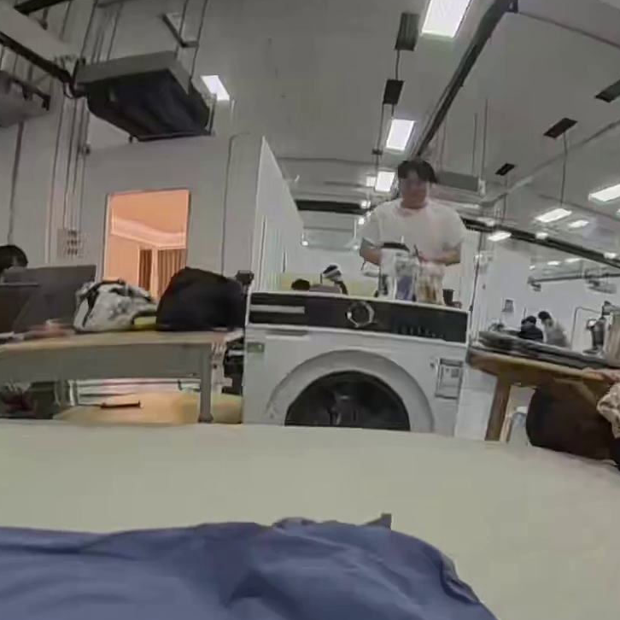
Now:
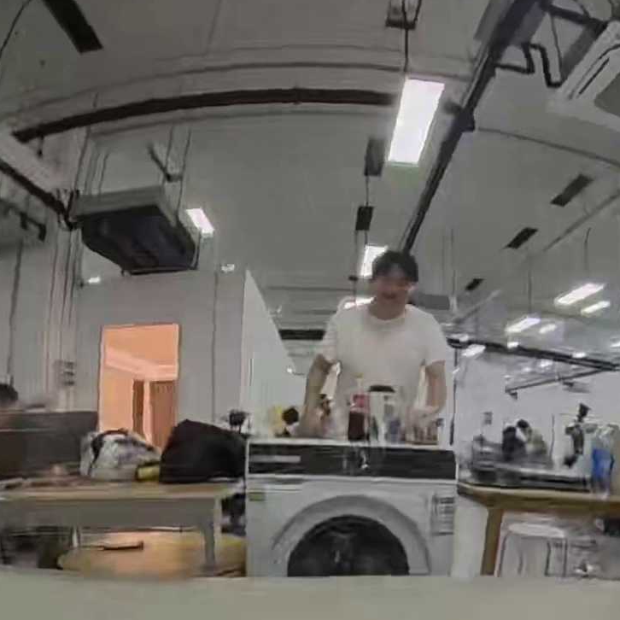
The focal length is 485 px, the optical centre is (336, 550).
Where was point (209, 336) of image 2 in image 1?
[221, 202]
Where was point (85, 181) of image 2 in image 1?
[93, 49]
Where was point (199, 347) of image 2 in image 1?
[210, 213]
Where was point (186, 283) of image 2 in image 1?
[199, 149]
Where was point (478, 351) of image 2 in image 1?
[504, 237]
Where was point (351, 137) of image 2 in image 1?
[383, 9]
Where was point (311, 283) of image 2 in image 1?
[331, 155]
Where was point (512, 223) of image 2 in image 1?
[551, 111]
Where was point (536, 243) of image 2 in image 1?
[575, 135]
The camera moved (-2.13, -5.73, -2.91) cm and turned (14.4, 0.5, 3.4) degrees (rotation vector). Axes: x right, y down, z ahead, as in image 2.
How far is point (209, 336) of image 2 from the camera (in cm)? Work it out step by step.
Same point in image 1: (221, 202)
Lens distortion: too large to triangulate
Estimated depth ≈ 566.5 cm
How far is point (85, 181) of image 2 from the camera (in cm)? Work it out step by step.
Same point in image 1: (93, 49)
Lens distortion: too large to triangulate
Estimated depth ≈ 438.9 cm
